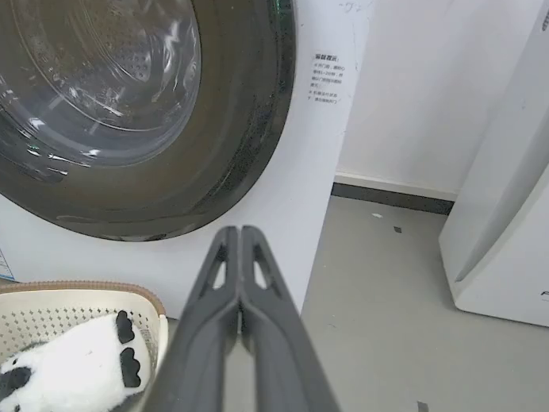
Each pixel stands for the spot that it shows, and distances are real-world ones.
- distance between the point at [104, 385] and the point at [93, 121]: 34.9 cm
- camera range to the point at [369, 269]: 86.9 cm
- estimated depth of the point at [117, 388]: 48.5 cm
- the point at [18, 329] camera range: 55.2 cm
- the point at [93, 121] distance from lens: 50.1 cm
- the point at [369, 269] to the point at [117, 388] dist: 57.0 cm
